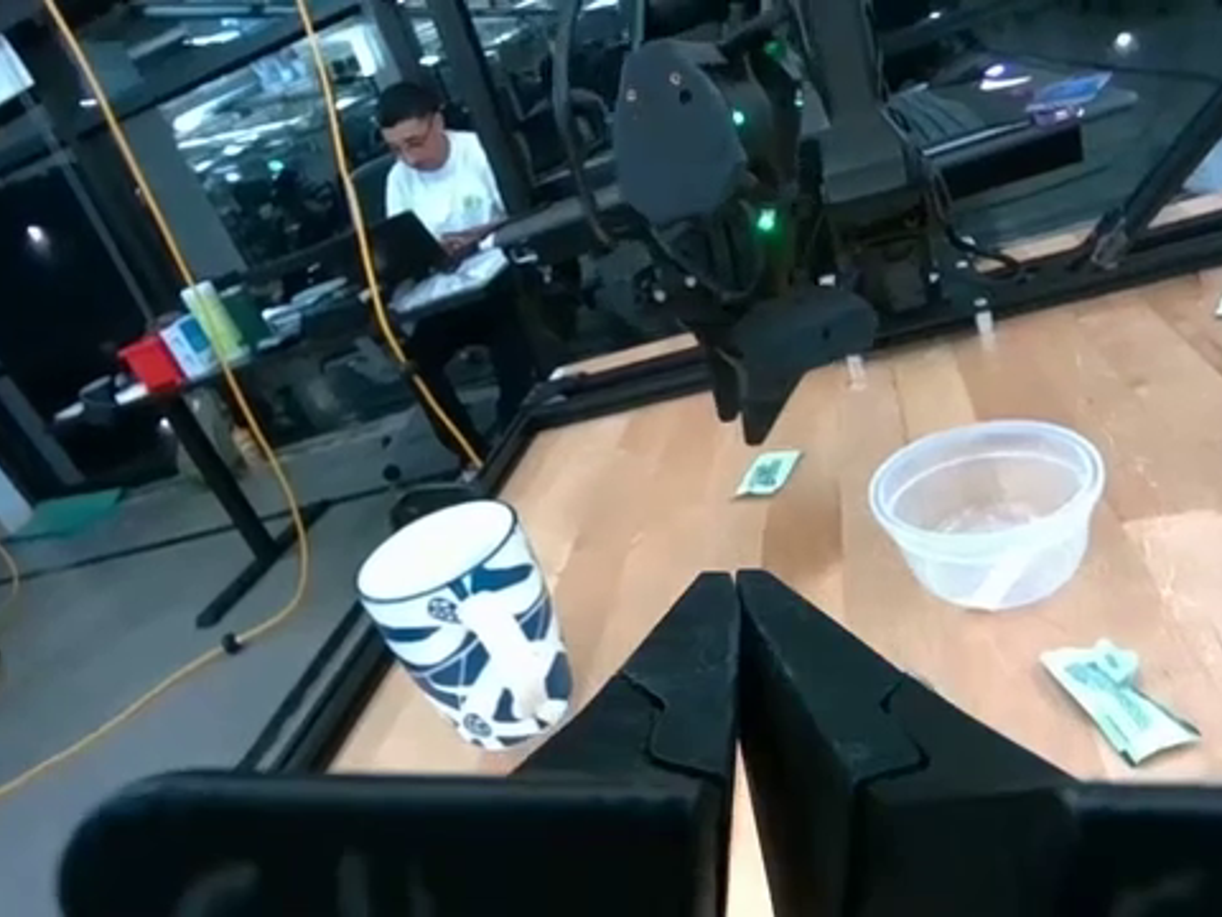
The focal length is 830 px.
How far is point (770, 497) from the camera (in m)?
0.545
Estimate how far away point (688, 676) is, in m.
0.074
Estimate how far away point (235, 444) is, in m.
3.541
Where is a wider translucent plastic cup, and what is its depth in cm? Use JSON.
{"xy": [981, 495], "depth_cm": 43.8}
